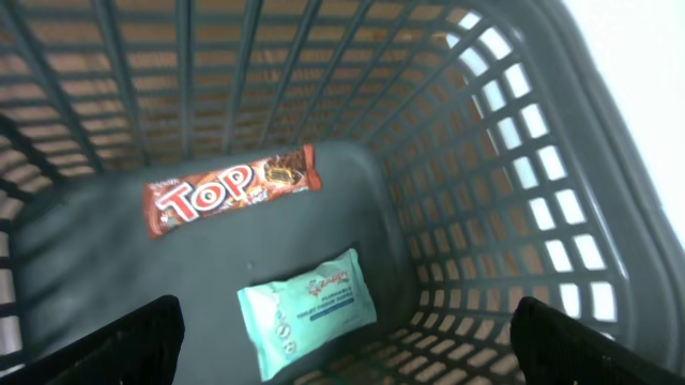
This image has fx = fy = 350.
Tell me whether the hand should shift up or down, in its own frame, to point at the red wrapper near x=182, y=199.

Down

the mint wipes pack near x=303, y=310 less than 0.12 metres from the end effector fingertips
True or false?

False

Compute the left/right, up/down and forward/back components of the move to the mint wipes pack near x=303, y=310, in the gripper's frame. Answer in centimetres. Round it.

Left by 4 centimetres; down by 17 centimetres; forward by 18 centimetres

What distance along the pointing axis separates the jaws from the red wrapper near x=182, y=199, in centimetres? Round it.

22 centimetres

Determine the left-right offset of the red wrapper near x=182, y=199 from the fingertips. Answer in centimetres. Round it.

Left by 15 centimetres

